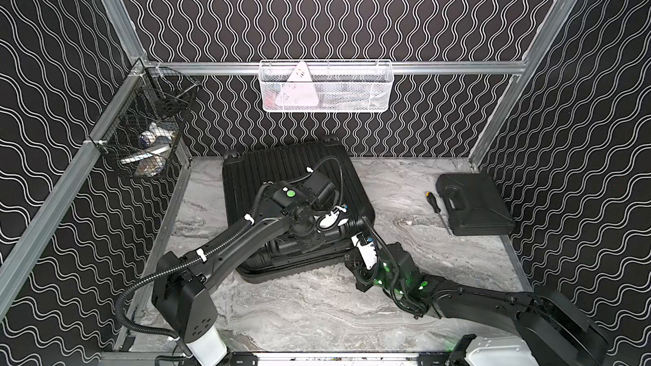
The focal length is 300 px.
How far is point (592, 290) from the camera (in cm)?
71.3
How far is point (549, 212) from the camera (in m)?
0.85
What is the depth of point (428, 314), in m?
0.63
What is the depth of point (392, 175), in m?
1.18
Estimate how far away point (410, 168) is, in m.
1.20
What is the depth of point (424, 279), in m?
0.68
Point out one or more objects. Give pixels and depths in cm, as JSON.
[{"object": "black plastic tool case", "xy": [473, 203], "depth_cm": 102.0}, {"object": "black handled screwdriver", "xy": [432, 199], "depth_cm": 107.7}, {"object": "aluminium frame crossbar", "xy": [152, 67], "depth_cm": 92.8}, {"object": "pink triangular card", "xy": [299, 90], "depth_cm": 88.5}, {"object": "black wire corner basket", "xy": [140, 136], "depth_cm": 85.6}, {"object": "silver items in black basket", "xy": [154, 143], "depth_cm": 87.3}]
